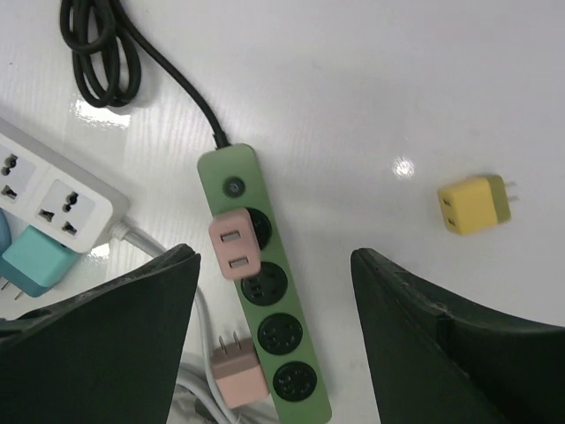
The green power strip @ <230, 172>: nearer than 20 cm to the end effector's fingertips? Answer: yes
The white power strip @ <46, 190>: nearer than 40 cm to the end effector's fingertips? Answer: yes
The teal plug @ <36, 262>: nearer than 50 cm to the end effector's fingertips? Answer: yes
